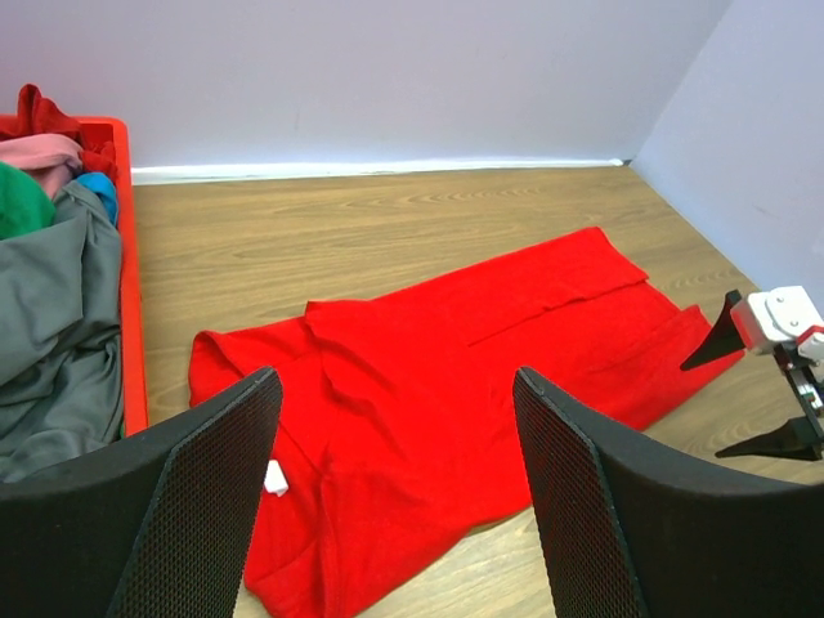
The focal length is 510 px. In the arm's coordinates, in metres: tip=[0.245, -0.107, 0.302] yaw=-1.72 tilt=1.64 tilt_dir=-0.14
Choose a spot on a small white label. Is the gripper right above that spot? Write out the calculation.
Small white label: pixel (278, 483)
Spot straight below the gripper: (315, 614)
Gap right in the picture ~ -0.041 m
Gap up in the picture ~ 0.089 m
Picture right, in the arm's axes = (cos(yaw), sin(yaw)) = (cos(-1.72), sin(-1.72)) = (-0.149, -0.989)
Picture up, in the arm's axes = (-sin(yaw), cos(yaw)) = (0.989, -0.149)
Move = gap right * picture right + gap up * picture up = -0.041 * (-0.149, -0.989) + 0.089 * (0.989, -0.149) = (0.094, 0.027) m
New position = tip + move = (0.245, -0.107) + (0.094, 0.027) = (0.339, -0.080) m
Distance to move = sqrt(0.094**2 + 0.027**2) = 0.098 m
Lined up (within 0.02 m)? 0.098 >= 0.02, so no
